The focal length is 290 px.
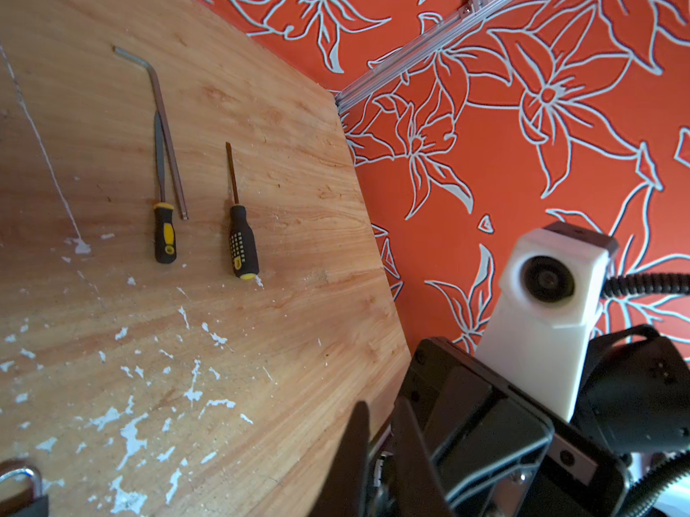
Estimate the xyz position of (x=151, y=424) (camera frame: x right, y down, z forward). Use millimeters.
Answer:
(-168, 137, 284)

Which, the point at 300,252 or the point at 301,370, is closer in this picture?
the point at 301,370

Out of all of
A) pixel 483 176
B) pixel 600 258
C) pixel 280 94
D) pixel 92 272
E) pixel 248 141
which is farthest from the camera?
pixel 483 176

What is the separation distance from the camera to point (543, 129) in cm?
57.1

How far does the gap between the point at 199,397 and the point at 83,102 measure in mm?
293

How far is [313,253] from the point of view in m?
0.53

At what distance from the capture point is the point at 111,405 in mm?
267

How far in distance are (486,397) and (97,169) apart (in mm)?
373

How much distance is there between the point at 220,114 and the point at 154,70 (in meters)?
0.09

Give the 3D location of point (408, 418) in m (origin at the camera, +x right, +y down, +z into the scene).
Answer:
(0.018, 0.042, 0.083)

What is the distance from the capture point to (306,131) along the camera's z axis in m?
0.61

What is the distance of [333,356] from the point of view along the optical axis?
49.2cm

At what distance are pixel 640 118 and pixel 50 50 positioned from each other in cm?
85.2

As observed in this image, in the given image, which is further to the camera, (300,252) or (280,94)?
(280,94)

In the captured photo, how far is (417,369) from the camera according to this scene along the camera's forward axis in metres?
0.16

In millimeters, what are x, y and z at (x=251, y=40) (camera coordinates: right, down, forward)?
(-170, -377, 551)

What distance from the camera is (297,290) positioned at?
0.47m

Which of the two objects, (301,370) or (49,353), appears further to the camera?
(301,370)

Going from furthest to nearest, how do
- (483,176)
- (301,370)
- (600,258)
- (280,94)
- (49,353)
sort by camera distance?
(483,176)
(280,94)
(301,370)
(49,353)
(600,258)

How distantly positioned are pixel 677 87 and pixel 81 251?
34.86 inches

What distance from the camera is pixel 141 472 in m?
0.27

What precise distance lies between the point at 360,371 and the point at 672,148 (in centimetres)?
68.5

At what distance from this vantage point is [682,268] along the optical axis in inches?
18.39
